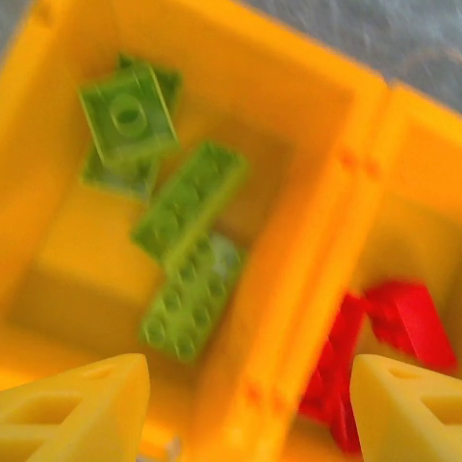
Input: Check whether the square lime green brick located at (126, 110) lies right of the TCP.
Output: no
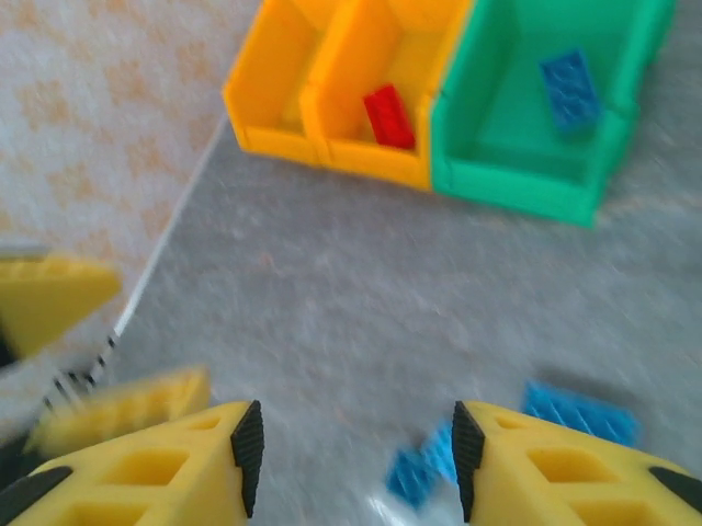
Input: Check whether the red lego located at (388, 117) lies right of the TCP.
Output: yes
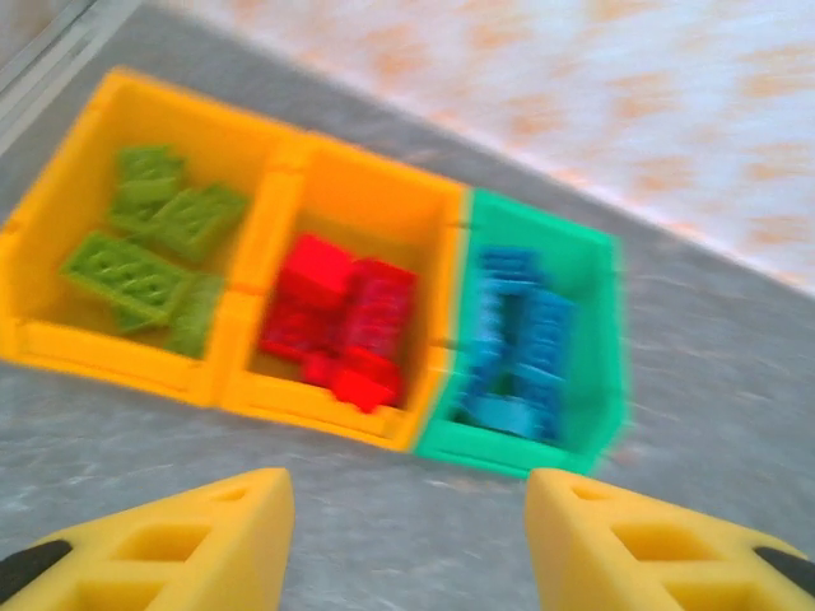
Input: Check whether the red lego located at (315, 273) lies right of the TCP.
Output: no
